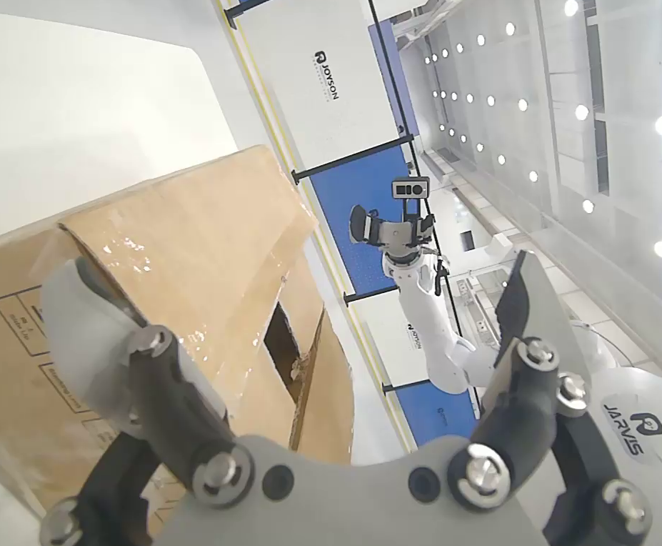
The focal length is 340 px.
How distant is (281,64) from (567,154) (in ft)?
19.720

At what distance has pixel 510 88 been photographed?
670.2 cm

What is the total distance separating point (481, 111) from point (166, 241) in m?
9.323

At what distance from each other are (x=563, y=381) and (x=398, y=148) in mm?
3044

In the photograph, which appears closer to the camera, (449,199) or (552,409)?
(552,409)

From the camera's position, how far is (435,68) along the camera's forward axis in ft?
25.054

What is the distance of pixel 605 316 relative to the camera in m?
5.702

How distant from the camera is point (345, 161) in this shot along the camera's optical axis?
299.1 cm

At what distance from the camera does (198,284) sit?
20.2cm

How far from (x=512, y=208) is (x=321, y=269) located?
254.82 inches

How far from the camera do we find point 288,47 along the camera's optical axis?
2537mm

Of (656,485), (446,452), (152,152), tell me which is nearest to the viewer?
(446,452)

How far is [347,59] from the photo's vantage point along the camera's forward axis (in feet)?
8.302

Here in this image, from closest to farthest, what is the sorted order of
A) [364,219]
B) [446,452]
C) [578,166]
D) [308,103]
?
[446,452], [364,219], [308,103], [578,166]

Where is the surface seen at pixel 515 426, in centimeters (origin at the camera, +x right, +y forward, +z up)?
(3.6, 6.7, -3.0)

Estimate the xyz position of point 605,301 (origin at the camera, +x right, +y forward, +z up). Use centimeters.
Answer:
(500.5, 584.9, -54.0)

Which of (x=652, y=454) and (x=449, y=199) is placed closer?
(x=652, y=454)

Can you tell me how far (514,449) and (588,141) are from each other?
735.9cm

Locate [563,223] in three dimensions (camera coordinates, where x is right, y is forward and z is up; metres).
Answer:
(4.830, 6.681, 1.011)

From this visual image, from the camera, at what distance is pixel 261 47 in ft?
8.402

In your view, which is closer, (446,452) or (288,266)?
(446,452)

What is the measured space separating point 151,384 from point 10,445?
207mm

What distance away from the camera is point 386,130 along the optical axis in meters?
2.803
